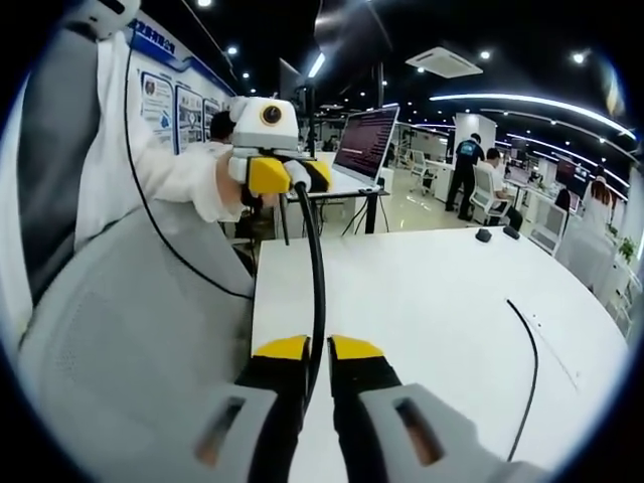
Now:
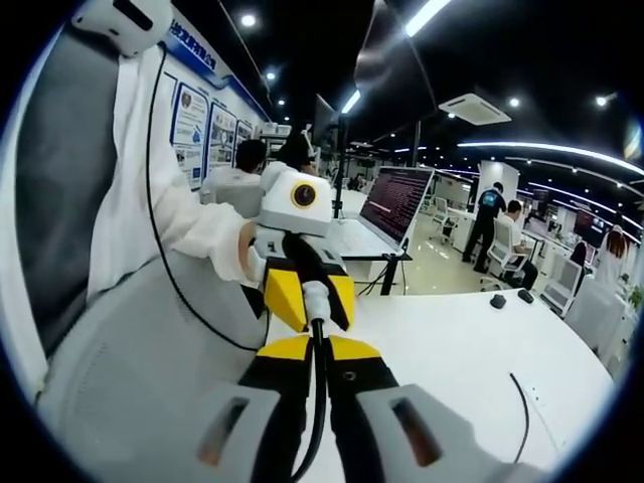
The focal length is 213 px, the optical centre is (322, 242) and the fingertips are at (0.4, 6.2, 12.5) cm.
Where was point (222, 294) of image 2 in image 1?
[206, 239]
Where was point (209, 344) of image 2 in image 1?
[197, 291]
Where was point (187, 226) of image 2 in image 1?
[166, 174]
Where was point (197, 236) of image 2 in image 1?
[176, 181]
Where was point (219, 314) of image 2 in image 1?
[206, 259]
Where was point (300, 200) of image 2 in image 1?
[268, 118]
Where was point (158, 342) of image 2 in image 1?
[146, 288]
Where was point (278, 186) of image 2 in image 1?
[247, 111]
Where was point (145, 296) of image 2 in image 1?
[130, 244]
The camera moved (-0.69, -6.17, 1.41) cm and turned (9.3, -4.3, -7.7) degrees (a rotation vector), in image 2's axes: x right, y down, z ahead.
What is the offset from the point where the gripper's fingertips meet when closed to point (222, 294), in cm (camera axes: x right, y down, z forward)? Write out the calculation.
Match in image 1: (206, 239)
Lens distortion: too large to triangulate
Depth ≈ 31.8 cm
Right of the camera ≈ -16.5 cm
Down from the camera ≈ 8.6 cm
Offset = (right, down, depth) - fingertips = (-16.5, 8.6, 31.8) - (0.4, 6.2, 12.5) = (-16.9, 2.4, 19.3) cm
Between the fingers? no
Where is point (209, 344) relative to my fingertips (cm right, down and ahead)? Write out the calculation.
Match in image 1: (197, 291)
Lens distortion: too large to triangulate
Depth ≈ 25.4 cm
Right of the camera ≈ -16.6 cm
Down from the camera ≈ 15.0 cm
Offset = (right, down, depth) - fingertips = (-16.6, 15.0, 25.4) - (0.4, 6.2, 12.5) = (-17.0, 8.8, 12.9) cm
Between the fingers? no
